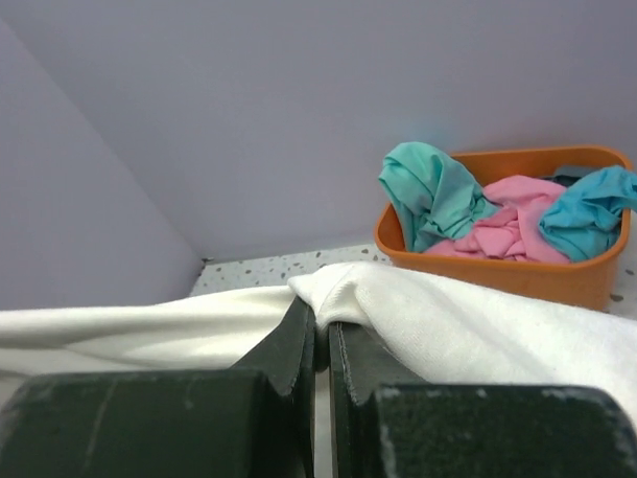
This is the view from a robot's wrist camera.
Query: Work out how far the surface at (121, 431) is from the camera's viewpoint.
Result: 0.031 m
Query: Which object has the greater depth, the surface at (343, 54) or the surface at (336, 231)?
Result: The surface at (336, 231)
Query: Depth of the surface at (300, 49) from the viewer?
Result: 0.738 m
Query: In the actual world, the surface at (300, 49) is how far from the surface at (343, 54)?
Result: 0.078 m
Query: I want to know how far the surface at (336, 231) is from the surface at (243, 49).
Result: 0.460 m
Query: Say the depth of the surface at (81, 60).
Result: 0.876 m
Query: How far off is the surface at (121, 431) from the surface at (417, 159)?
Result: 0.777 m
